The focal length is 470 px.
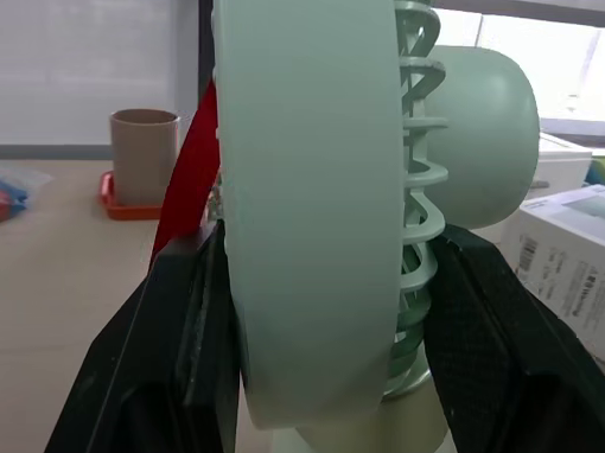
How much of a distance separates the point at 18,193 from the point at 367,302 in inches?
19.08

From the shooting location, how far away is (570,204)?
0.404 m

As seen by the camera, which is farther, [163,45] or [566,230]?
[163,45]

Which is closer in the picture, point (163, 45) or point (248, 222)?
point (248, 222)

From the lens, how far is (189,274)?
0.230 feet

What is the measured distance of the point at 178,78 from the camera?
0.706 m

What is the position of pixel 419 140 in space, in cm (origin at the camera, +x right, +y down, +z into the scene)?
(1.9, -1.4, 7.7)

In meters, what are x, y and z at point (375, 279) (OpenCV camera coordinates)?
(0.010, 0.007, 0.064)

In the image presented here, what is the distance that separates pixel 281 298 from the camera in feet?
0.213

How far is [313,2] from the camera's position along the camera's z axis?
5.9 centimetres

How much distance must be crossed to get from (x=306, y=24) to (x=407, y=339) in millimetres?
54

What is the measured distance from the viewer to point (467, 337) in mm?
69

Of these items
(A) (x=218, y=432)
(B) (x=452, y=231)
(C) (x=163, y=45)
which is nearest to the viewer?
(A) (x=218, y=432)

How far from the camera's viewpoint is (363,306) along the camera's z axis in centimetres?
6.6

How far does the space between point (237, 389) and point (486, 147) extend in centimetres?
7.4

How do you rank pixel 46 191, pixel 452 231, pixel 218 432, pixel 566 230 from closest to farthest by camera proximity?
pixel 218 432, pixel 452 231, pixel 566 230, pixel 46 191

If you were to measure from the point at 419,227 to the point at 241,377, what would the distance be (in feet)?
0.121

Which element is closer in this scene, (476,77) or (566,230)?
(476,77)

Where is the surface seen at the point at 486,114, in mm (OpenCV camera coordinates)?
(42, -25, 105)

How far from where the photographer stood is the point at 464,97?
10.5 cm

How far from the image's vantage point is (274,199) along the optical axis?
6.0 cm

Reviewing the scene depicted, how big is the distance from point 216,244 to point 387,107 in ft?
0.118

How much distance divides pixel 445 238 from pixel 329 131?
31mm
